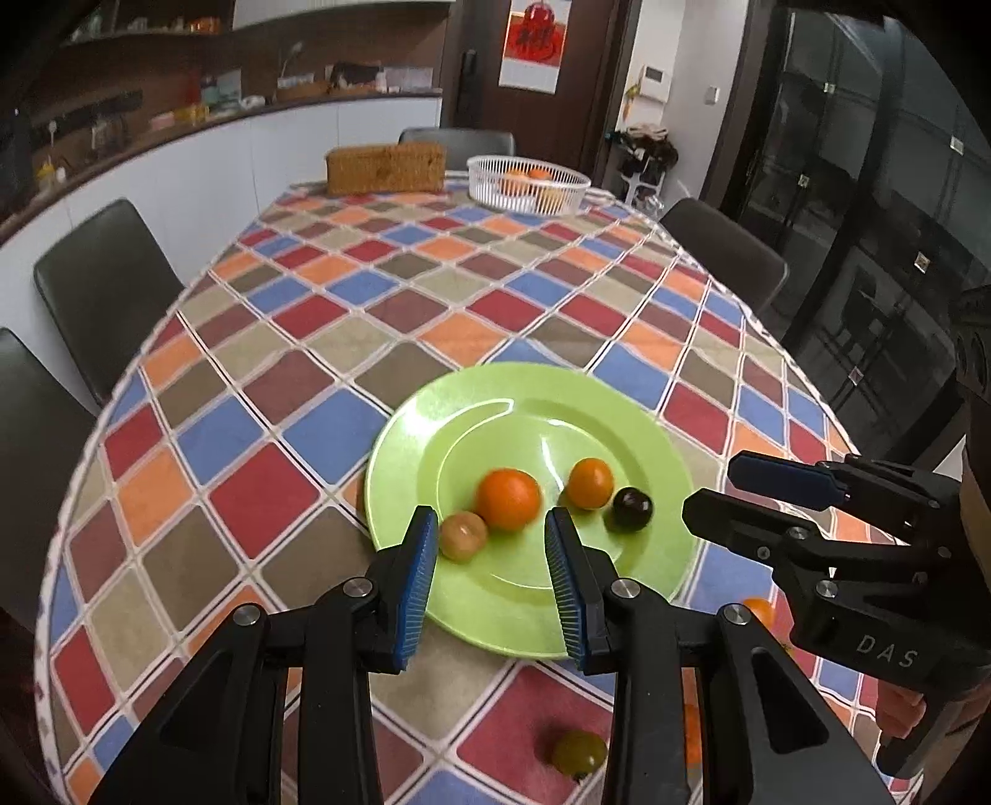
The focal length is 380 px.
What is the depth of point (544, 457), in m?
0.266
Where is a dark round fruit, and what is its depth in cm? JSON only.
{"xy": [629, 509], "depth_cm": 22.3}
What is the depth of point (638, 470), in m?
0.260
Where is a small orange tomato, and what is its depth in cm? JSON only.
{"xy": [592, 483], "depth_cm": 22.7}
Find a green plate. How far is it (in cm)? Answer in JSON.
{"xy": [527, 381], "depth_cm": 29.9}
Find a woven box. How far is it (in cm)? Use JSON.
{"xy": [386, 168], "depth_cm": 63.3}
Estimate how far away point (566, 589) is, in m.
0.083
